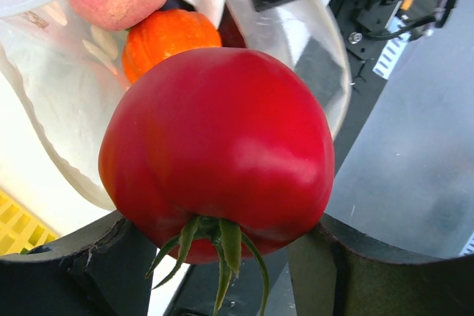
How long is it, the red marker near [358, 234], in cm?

I'd need a view that shows the red marker, and this one doesn't.

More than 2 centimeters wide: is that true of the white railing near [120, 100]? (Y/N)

I don't see the white railing anywhere in the frame.

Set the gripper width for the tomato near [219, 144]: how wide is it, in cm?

Probably around 5.3 centimeters.

